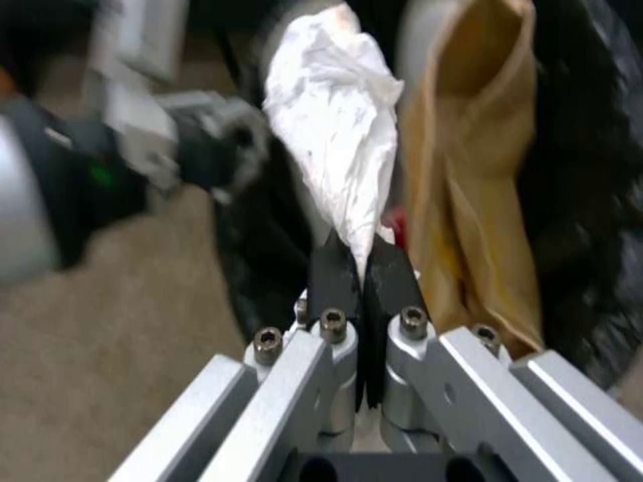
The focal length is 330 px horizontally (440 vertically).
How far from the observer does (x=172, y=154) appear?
170 mm

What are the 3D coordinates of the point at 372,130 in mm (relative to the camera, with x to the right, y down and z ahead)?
(20, -30, 120)

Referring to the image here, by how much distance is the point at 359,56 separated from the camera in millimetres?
124

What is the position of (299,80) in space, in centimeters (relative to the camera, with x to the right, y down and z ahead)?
(-0.7, -4.5, 12.1)

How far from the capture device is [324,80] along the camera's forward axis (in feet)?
0.399

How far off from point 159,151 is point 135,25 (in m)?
0.047

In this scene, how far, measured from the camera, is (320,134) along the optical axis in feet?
0.393

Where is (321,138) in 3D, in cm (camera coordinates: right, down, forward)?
(0.1, -2.8, 12.0)

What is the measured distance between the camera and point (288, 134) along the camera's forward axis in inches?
4.80

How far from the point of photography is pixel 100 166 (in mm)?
158

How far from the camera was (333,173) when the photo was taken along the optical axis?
117 mm

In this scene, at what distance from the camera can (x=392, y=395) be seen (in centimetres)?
9.3

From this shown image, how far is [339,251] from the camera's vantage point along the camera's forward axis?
0.389ft
